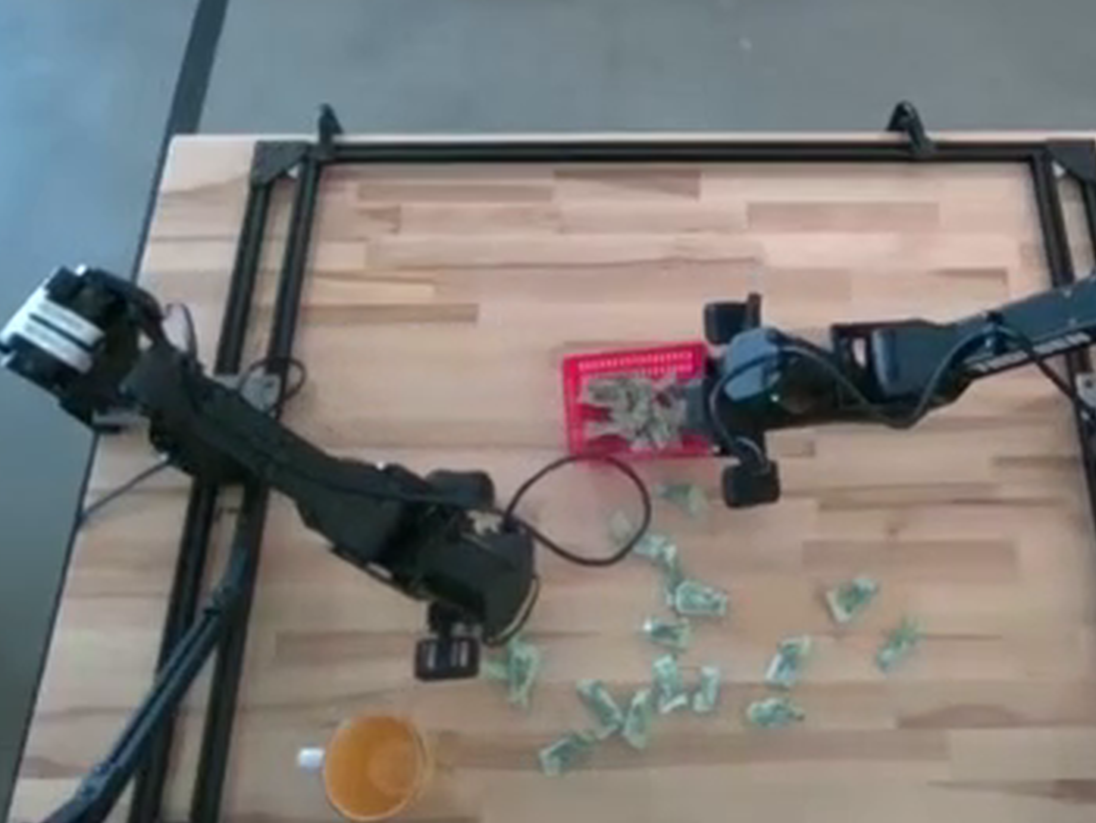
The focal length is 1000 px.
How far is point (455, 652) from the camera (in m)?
0.85
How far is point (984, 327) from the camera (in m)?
0.76
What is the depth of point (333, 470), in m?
0.73
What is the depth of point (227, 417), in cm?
68.5
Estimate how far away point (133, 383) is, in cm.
65.5
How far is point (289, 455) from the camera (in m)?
0.71
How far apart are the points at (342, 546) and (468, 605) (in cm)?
10.8
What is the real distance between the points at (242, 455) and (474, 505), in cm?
27.4
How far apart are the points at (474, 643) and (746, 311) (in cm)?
38.2
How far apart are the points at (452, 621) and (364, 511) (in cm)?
19.7
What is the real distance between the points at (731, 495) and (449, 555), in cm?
26.1
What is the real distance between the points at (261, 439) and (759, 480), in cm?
43.0
